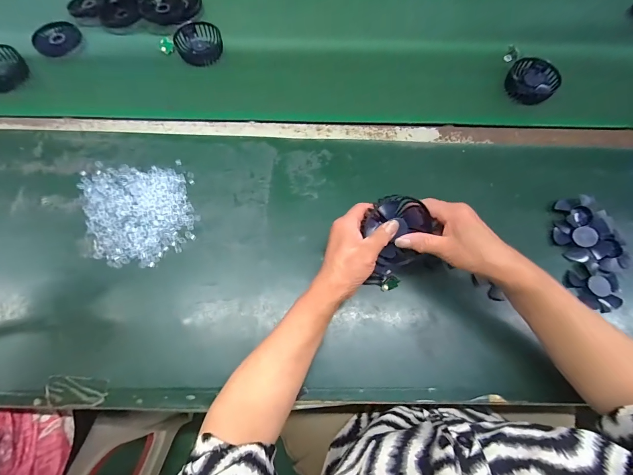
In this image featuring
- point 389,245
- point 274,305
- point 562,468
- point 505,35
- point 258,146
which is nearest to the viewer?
point 562,468

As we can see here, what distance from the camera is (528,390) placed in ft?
1.32

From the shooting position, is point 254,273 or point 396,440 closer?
point 396,440

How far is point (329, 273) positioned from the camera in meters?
0.35

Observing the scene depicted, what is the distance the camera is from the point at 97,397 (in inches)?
15.09

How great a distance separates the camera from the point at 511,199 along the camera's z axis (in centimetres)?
50.7

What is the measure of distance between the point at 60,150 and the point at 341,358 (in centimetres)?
55.9

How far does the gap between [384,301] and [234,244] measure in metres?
0.24

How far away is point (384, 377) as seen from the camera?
0.40 meters

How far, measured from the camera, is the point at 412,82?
2.952 feet

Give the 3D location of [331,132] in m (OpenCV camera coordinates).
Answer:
(0.026, -0.183, 0.533)

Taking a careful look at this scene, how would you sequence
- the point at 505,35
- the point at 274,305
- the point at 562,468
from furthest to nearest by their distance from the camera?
1. the point at 505,35
2. the point at 274,305
3. the point at 562,468

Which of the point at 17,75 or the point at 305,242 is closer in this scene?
the point at 305,242

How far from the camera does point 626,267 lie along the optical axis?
0.46m

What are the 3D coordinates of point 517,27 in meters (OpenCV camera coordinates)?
(0.668, -0.700, 1.016)

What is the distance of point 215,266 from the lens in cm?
44.8

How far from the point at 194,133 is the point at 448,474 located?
1.834 ft

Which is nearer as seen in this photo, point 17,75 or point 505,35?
point 17,75

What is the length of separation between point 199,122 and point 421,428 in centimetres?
56.3

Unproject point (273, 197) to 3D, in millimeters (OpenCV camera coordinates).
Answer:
(-69, -64, 484)

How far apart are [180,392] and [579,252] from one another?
23.38 inches

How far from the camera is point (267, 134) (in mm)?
532

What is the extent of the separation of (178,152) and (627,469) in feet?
2.10
